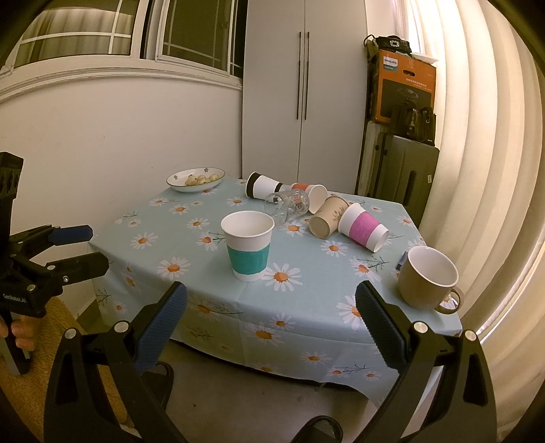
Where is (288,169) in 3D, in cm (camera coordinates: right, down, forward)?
(16.0, -48.7, 173.3)

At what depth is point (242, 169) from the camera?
1.842 m

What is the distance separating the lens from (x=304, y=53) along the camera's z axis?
1201 mm

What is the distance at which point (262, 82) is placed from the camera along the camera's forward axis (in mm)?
1421

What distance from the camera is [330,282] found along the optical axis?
31.9 cm

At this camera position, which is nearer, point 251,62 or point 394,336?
point 394,336

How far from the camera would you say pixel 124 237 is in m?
0.403

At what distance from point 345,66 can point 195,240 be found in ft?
5.391

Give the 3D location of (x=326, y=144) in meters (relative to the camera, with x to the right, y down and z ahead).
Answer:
(0.452, -0.656, 1.541)

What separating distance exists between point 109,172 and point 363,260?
887mm

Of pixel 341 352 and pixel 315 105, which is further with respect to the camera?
pixel 315 105

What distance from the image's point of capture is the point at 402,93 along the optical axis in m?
0.942

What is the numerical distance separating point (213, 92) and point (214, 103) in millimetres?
76

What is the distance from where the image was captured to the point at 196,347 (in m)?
0.415

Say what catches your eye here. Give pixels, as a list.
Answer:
- clear glass [290, 204]
- tan mug [427, 277]
- teal band [248, 262]

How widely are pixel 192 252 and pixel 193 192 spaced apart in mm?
316

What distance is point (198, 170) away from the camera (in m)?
0.754

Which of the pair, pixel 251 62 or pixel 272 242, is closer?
pixel 272 242
